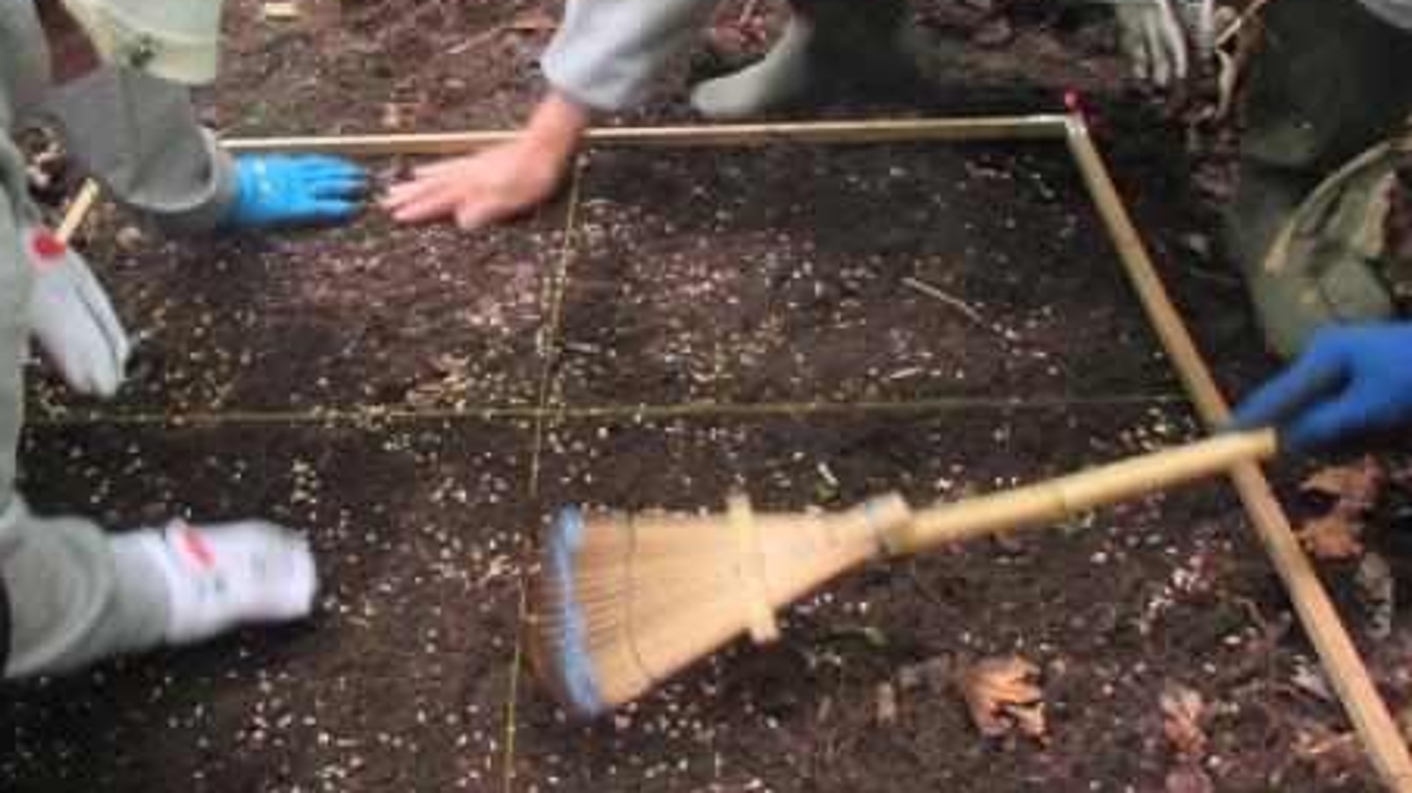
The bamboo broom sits 1.40 m from the camera.
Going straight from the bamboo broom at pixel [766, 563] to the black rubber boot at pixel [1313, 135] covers 0.67 m.
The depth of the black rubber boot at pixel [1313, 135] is 1.72 m.
